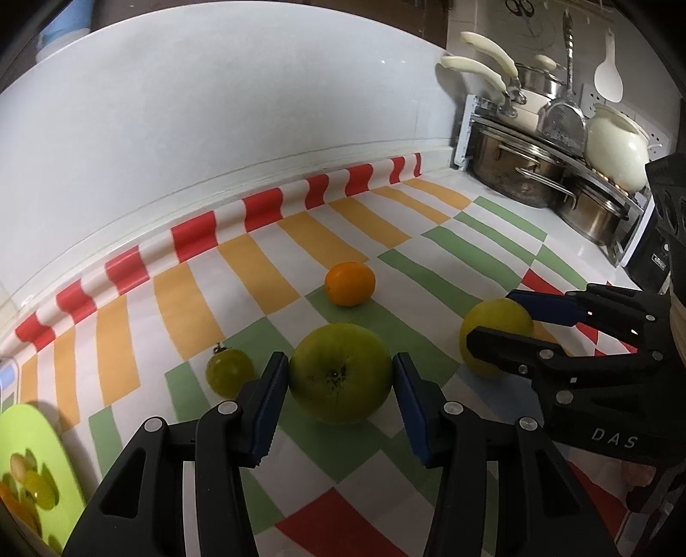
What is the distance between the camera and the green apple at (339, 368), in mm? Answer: Its depth is about 107 millimeters.
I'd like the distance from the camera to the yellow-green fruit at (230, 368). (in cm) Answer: Its depth is about 12.8 centimeters.
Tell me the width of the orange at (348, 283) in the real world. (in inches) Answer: Probably around 1.4 inches.
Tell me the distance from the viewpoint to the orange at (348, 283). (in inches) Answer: Estimated at 7.0 inches.
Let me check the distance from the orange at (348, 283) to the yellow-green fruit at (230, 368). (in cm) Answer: 9.4 centimeters or so.
